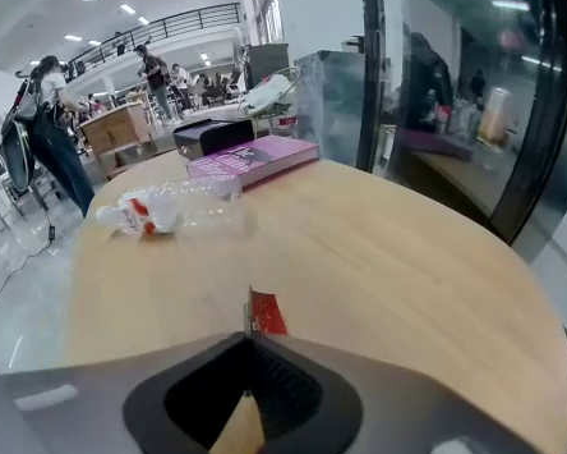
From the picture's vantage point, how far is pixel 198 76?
4.111 metres

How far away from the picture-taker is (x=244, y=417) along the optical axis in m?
0.099

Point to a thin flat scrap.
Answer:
(266, 312)

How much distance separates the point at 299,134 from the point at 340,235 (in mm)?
1520

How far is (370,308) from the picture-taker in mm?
152

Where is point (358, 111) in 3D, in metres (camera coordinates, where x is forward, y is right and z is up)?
(1.170, 0.507, 0.746)

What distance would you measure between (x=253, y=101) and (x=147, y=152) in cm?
142.6

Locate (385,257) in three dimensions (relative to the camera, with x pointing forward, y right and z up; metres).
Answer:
(0.196, 0.107, -0.031)

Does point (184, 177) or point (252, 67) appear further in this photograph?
point (252, 67)

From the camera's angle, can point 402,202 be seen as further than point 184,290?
Yes

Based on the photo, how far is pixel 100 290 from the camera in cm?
15.8

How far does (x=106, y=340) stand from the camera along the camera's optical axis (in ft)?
0.379

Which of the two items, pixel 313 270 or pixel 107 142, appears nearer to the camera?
pixel 313 270

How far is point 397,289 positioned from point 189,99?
5.871 metres

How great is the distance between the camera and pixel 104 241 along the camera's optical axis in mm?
230

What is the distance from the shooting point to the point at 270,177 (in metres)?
0.351

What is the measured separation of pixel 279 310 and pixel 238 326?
36 millimetres

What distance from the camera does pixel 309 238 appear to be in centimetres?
22.1
